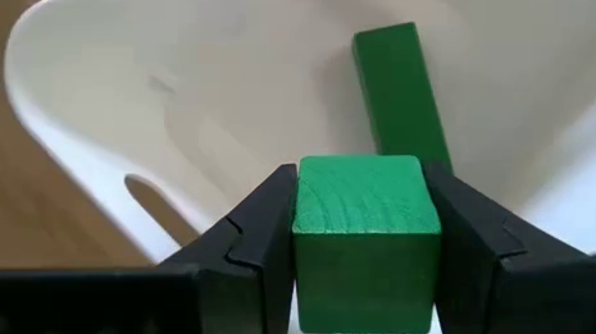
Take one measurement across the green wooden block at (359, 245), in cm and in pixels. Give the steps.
Actual span ≈ 2.8 cm
Endpoints: (294, 245), (438, 245)
Span in the image = 438 − 294 = 144 px
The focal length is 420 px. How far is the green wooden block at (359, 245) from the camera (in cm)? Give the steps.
Depth = focal length × actual span / span in the image = 420 × 2.8 / 144 = 8.2 cm
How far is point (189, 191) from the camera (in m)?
0.169
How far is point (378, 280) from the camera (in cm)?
8.1
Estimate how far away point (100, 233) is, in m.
0.165
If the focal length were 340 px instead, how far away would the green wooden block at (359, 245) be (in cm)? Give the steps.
Depth = focal length × actual span / span in the image = 340 × 2.8 / 144 = 6.6 cm
